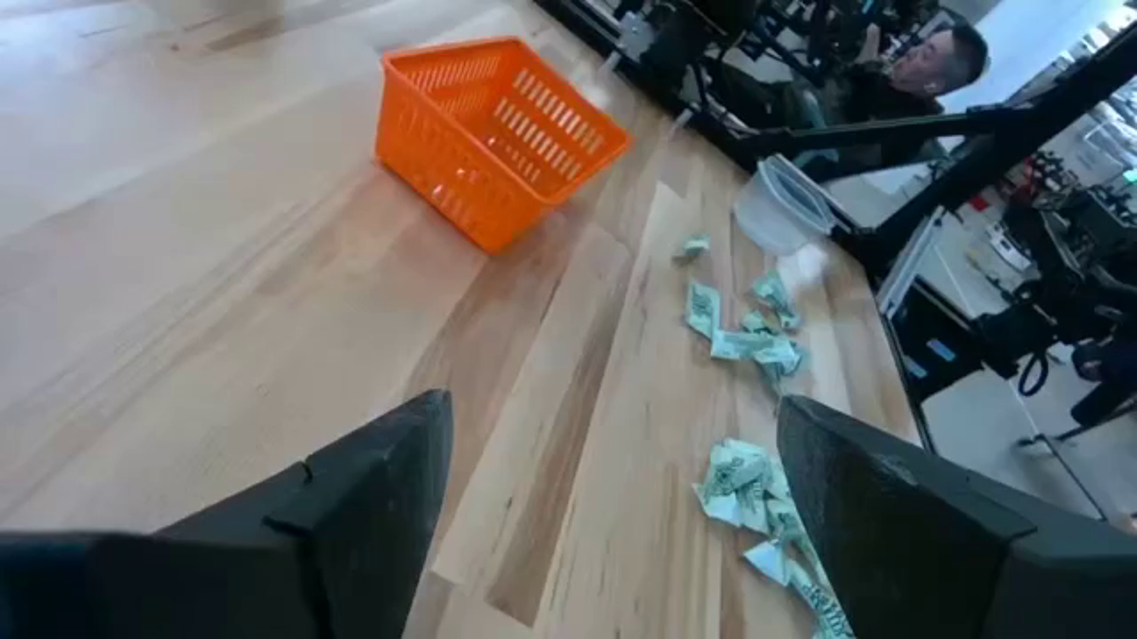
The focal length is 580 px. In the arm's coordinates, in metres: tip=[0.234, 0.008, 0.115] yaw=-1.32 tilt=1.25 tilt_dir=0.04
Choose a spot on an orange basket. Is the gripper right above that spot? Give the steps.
Orange basket: at (484, 160)
Where the gripper would land: (392, 635)
Error right in the image: about -0.023 m (measured in the arm's xy plane; from this camera angle, the point appears right of the landing spot)
Error up in the image: about 0.200 m
Image right, in the arm's axes = (cos(yaw), sin(yaw)) = (cos(-1.32), sin(-1.32)) = (0.248, -0.969)
Image up, in the arm's axes = (-sin(yaw), cos(yaw)) = (0.969, 0.248)
Move = error right * image right + error up * image up = -0.023 * (0.248, -0.969) + 0.200 * (0.969, 0.248) = (0.188, 0.072) m
Target = tip + move = (0.234, 0.008) + (0.188, 0.072) = (0.422, 0.080) m
Distance to move = sqrt(0.188^2 + 0.072^2) = 0.201 m
Lined up (within 0.02 m)? 0.201 >= 0.02, so no
